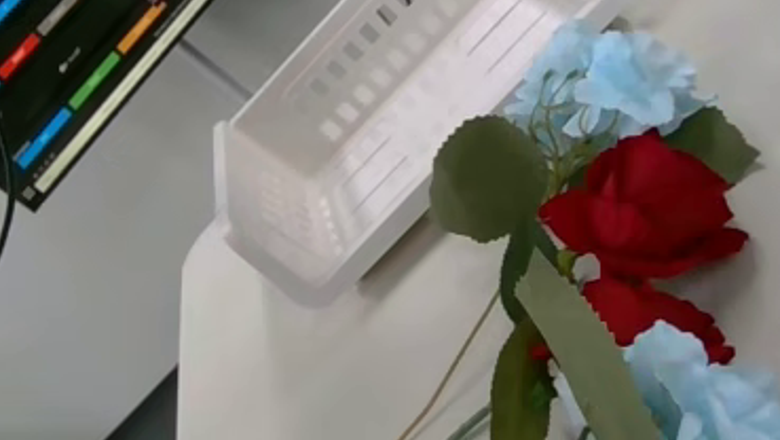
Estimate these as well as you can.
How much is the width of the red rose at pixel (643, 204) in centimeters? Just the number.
6.9
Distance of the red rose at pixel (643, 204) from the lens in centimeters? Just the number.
39.0
